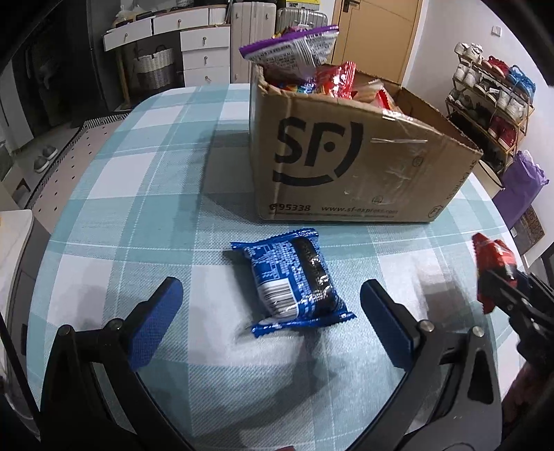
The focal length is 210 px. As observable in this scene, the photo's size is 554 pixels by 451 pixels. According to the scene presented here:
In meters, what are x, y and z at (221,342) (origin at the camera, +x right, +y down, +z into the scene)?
(-0.032, 0.080, 0.117)

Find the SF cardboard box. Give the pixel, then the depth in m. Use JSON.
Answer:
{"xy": [346, 152], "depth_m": 0.120}

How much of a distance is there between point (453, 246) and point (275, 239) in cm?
20.6

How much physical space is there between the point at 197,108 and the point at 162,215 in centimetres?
23.0

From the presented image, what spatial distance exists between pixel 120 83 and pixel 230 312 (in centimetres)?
204.0

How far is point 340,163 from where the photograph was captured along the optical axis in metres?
0.127

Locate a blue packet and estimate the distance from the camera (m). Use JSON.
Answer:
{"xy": [294, 281], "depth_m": 0.120}

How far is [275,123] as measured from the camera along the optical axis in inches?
4.21

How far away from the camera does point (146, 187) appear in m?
0.193

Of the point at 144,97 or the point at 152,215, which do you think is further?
the point at 144,97

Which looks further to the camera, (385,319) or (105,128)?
(105,128)

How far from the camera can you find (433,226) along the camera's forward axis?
0.190 metres

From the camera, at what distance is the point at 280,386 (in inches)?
4.01

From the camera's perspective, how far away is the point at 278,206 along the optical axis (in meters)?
0.158

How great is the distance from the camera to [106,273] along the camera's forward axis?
13.4 centimetres

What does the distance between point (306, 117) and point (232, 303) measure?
12.4 centimetres

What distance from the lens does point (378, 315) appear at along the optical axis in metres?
0.084

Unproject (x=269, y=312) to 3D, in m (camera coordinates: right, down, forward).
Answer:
(-0.001, 0.055, 0.116)
